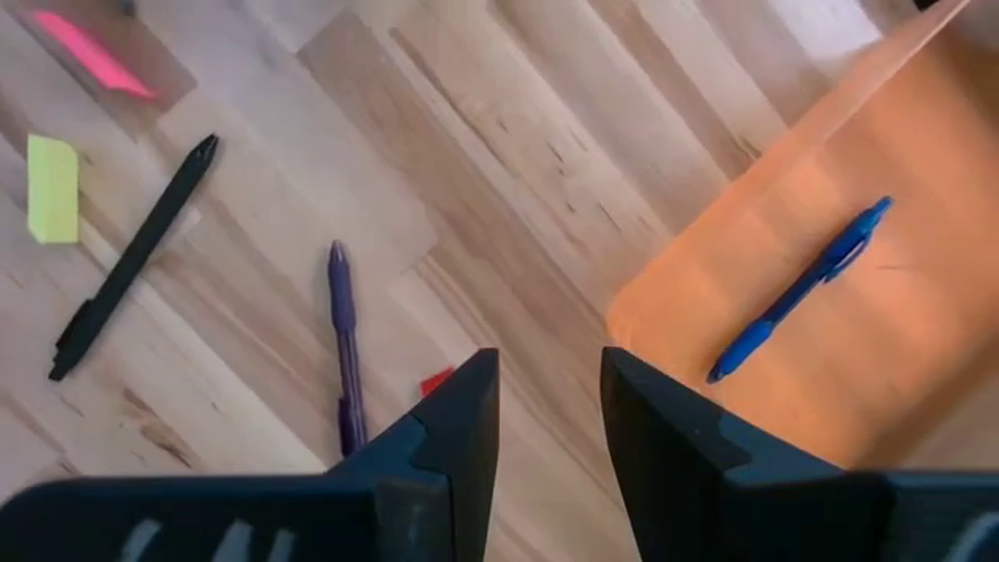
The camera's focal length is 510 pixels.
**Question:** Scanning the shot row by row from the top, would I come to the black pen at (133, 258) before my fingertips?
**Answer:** Yes.

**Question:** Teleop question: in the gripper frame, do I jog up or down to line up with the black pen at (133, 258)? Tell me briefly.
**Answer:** Move the gripper down.

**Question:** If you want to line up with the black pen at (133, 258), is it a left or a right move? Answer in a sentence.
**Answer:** In the photo, the black pen at (133, 258) is found to the left of the gripper.

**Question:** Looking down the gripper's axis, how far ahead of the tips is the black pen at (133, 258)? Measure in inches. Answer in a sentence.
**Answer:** The along-axis distance from the fingertips to the black pen at (133, 258) works out to 5.6 inches.

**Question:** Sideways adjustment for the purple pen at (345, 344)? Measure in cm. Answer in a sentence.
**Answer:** The lateral move that lines the hand up with the purple pen at (345, 344) is 9.5 centimeters left.

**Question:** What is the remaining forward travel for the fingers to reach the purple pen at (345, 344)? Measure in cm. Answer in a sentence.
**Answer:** To be level with the purple pen at (345, 344), the gripper must still advance 13.7 centimeters.

